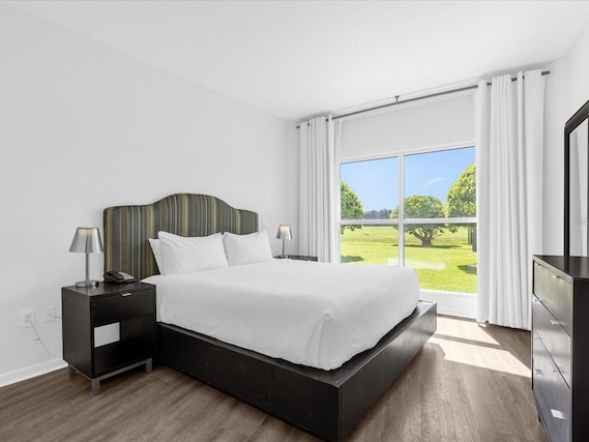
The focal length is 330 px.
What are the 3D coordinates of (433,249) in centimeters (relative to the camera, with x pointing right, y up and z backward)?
(179, -38, -432)

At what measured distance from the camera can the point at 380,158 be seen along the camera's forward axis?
4601 millimetres

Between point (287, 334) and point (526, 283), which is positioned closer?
point (287, 334)

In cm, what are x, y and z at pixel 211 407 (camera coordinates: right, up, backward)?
(-50, -113, -195)

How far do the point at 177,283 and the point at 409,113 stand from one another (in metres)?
3.49

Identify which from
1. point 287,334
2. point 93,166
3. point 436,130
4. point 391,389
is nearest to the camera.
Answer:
point 287,334

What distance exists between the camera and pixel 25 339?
2.30 meters

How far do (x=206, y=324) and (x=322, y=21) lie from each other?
2399 mm

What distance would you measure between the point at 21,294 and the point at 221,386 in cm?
161

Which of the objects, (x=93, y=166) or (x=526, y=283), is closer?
(x=93, y=166)

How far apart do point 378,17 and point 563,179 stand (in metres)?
2.34

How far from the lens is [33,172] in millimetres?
2336

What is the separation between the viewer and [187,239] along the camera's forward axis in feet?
10.0

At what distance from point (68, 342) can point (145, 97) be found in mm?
2216

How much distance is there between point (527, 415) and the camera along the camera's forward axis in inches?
75.7

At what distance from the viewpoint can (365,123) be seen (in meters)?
4.56

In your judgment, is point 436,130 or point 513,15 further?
point 436,130

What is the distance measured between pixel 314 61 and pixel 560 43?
2.16 metres

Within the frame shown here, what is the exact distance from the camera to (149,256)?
9.83 ft

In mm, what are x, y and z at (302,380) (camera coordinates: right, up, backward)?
(39, -813, -1665)

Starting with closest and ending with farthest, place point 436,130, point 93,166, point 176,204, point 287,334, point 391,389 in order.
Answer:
point 287,334, point 391,389, point 93,166, point 176,204, point 436,130

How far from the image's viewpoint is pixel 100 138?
8.99 feet

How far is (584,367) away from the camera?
3.95 feet
